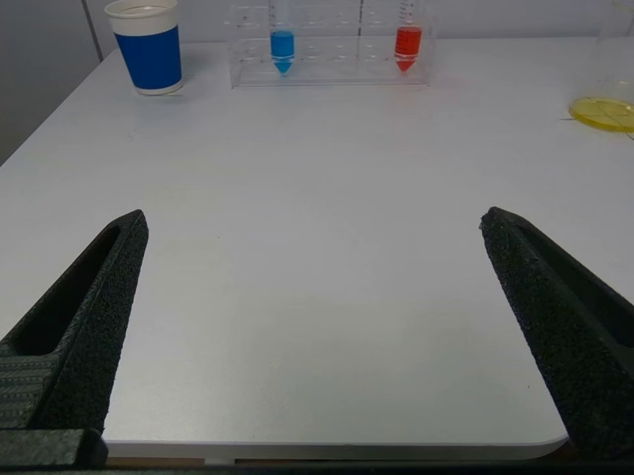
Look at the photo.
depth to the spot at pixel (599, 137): 425 mm
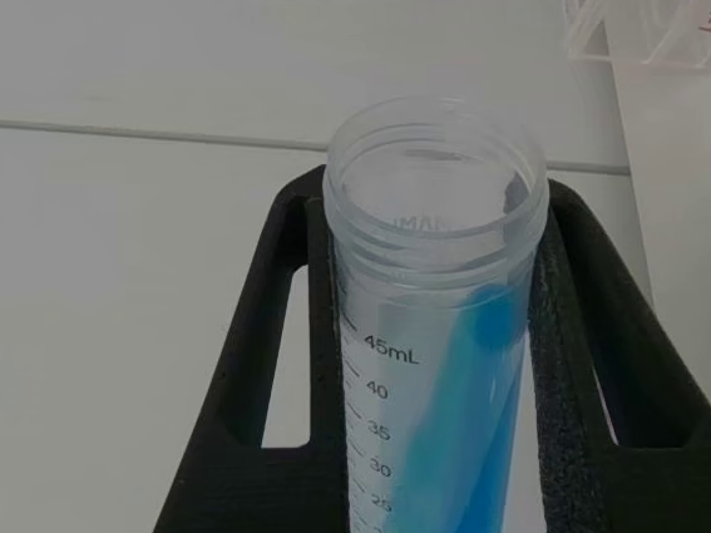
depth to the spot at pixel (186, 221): 397 mm
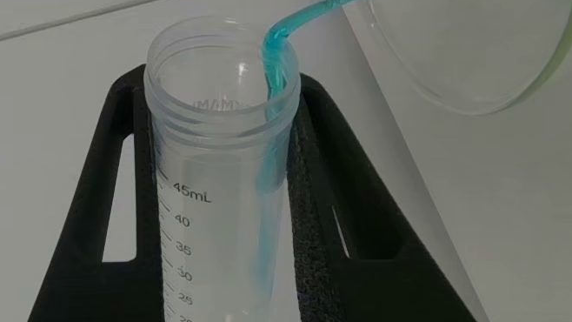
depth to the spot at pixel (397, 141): 409 mm
